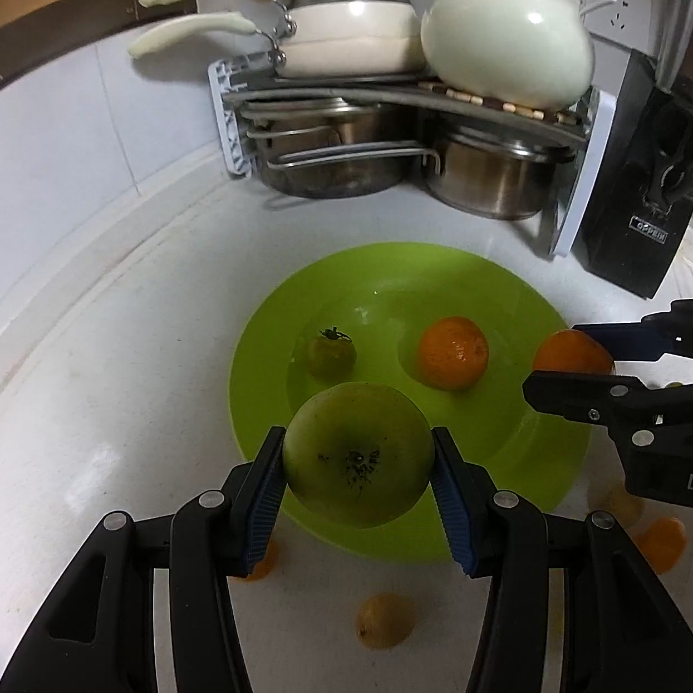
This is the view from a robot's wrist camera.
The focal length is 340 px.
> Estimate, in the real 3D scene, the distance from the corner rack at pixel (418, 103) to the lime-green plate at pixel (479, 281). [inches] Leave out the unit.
6.2
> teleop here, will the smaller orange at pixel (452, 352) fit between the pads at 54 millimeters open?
yes
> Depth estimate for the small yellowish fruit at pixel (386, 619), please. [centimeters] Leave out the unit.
10.9
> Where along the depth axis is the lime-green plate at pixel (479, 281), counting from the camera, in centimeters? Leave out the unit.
23.9
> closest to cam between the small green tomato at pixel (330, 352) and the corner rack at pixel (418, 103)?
small green tomato
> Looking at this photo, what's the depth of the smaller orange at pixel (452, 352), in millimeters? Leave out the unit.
173
